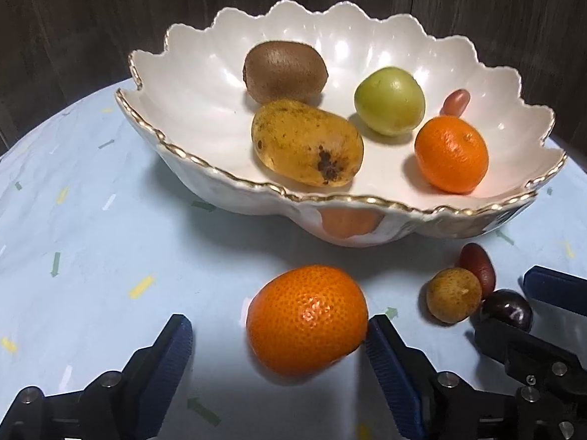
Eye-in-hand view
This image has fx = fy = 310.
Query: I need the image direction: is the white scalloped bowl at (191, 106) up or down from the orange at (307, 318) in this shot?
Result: up
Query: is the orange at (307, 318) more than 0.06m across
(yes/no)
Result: no
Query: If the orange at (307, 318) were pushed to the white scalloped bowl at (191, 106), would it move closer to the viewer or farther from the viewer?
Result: farther
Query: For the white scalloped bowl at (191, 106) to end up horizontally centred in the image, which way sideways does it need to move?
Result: right
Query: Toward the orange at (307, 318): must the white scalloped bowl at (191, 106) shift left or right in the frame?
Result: right
